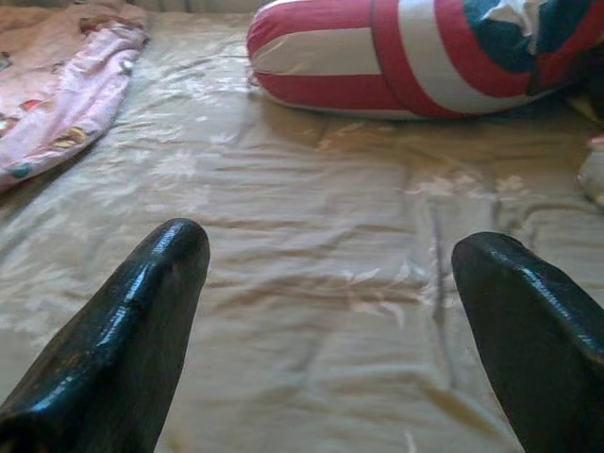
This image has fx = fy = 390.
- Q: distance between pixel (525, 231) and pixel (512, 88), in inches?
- 10.8 inches
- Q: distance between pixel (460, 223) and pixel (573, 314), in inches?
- 19.4 inches
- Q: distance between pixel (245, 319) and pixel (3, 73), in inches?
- 34.7 inches
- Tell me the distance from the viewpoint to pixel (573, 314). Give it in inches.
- 2.5 inches
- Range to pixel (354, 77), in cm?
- 65.8 centimeters
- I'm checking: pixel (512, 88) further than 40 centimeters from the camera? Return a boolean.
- True
